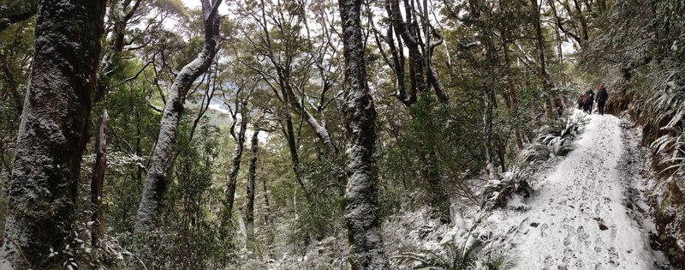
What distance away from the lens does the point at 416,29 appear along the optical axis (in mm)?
10453

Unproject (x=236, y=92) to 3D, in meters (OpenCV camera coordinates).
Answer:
(-4.97, -2.01, 16.94)

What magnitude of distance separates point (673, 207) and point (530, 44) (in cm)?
1387

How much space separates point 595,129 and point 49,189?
1288 centimetres

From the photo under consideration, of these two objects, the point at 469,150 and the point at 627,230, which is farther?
the point at 469,150

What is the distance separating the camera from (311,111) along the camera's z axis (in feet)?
58.5

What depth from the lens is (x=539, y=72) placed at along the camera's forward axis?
43.9 feet

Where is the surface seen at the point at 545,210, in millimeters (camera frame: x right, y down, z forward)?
(3375, 1256, 6004)

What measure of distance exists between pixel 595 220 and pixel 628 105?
29.9 ft

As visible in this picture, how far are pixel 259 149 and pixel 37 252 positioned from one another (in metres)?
19.1

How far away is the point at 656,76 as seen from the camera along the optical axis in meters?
6.24

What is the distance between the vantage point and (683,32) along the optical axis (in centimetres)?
571

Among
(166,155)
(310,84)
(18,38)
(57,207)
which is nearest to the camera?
(57,207)

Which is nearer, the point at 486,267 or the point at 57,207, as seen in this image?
the point at 57,207

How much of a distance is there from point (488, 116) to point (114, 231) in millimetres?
8903

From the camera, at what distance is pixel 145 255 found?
5406 millimetres

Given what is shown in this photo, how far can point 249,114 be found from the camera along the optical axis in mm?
17250

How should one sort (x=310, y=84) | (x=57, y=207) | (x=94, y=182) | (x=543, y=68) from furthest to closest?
(x=310, y=84) → (x=543, y=68) → (x=94, y=182) → (x=57, y=207)

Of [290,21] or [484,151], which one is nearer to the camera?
[484,151]

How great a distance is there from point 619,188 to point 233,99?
15150 millimetres

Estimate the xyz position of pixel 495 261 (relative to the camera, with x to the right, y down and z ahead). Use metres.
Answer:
(2.13, 1.76, 5.02)

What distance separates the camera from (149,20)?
42.3 ft

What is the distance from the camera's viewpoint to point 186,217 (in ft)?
18.7
